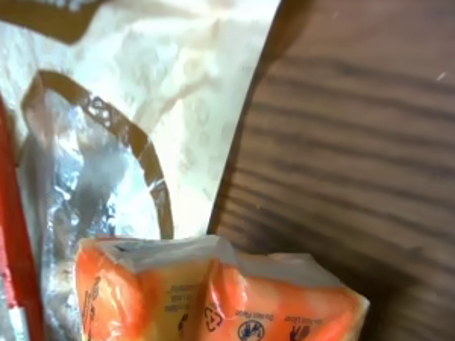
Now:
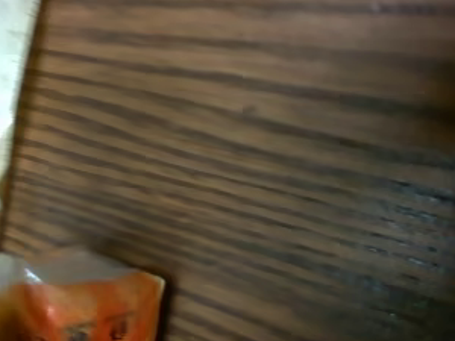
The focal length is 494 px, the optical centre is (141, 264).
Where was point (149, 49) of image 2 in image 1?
[333, 179]
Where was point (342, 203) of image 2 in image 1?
out of view
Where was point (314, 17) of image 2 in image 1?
out of view
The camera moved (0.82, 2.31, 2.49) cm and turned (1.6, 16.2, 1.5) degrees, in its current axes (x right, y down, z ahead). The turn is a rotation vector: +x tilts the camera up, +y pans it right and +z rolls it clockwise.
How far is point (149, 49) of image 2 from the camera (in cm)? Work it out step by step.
Match in image 1: (333, 179)
Lens distortion: small
Corrected for the turn = (333, 179) rotated by (-1.6, -16.2, -1.5) degrees = (182, 195)
Shift in y = 195 - 49 = 146 px
Pixels from centre = 195 - 264 = -69 px
Depth = (focal length * move down - pixels from centre * move ahead) / shift = (494 * 2.31 - (-69) * 2.49) / 146 = (1141.14 - (-171.81)) / 146 = 1312.95 / 146 = 9.0 cm
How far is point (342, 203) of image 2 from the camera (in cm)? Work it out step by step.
Match in image 1: out of view, so can't triangulate
Depth by eye: about 7.4 cm
